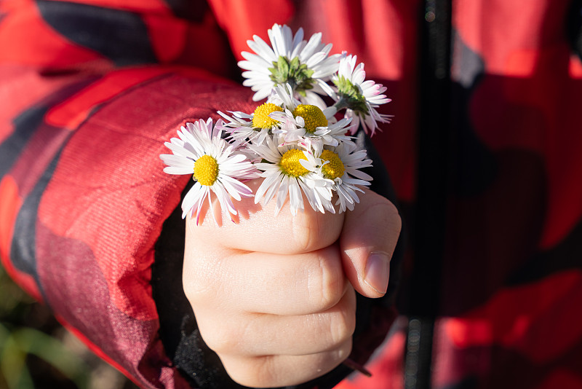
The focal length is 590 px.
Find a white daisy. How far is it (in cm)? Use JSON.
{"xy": [208, 167], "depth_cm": 15.3}
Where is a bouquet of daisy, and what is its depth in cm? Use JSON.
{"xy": [284, 131], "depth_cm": 14.5}
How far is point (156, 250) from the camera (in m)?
0.187
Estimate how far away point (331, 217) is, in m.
0.153
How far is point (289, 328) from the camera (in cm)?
16.5
